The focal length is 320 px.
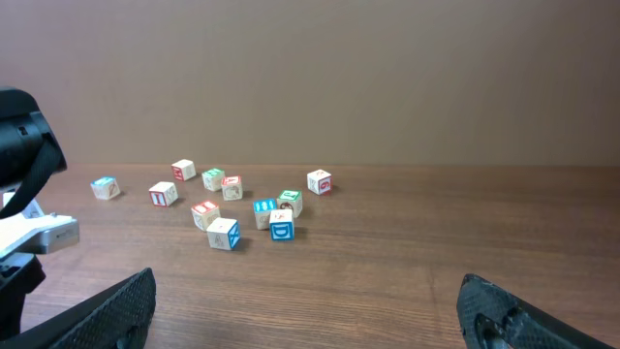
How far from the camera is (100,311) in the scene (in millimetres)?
70

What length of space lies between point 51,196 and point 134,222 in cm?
24.0

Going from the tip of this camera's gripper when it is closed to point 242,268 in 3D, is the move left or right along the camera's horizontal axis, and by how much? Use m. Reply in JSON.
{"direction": "left", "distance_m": 0.076}

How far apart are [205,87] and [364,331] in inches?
20.23

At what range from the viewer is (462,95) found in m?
0.55

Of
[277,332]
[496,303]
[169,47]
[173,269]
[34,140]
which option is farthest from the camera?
[169,47]

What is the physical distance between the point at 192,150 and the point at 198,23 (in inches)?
10.02

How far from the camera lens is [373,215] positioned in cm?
45.7

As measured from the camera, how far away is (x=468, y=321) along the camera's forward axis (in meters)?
0.09

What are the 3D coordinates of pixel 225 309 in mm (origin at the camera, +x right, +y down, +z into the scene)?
(-83, 139, 319)

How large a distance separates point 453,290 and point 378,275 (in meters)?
0.08

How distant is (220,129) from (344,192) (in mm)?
294

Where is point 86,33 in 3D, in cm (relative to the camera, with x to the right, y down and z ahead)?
(-42.4, -26.9, 59.8)

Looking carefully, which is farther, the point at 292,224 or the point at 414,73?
the point at 414,73

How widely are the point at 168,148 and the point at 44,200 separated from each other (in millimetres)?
236

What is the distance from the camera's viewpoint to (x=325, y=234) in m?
0.42

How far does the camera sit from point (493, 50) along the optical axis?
0.51m

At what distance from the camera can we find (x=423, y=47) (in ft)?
1.72

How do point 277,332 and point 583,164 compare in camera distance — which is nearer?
point 277,332

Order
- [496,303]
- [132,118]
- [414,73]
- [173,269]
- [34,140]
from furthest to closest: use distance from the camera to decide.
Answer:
[132,118], [414,73], [173,269], [34,140], [496,303]

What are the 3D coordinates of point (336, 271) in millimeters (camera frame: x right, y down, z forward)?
(34, 112, 358)

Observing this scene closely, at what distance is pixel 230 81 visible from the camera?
59.8cm

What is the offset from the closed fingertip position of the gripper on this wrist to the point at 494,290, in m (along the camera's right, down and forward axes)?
(0.048, -0.005, -0.015)

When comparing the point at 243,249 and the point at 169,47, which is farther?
the point at 169,47

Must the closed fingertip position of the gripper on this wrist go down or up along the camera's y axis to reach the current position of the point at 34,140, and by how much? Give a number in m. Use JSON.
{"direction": "up", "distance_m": 0.058}

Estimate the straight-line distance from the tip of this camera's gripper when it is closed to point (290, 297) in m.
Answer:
0.25

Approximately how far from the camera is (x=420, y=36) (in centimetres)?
51.6
